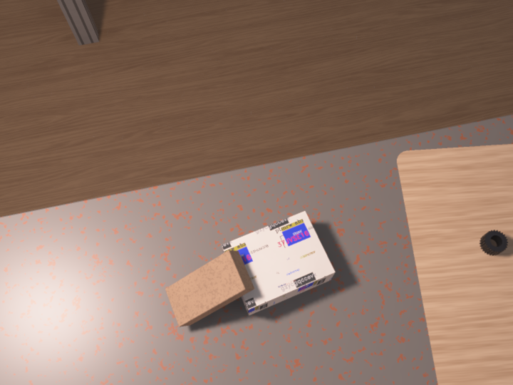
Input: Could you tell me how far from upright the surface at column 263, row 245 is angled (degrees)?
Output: 90°
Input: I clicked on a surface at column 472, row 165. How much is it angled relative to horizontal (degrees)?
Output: 0°
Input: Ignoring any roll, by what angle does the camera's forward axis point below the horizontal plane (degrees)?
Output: 68°
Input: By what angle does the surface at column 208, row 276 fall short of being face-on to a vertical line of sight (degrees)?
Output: 31°
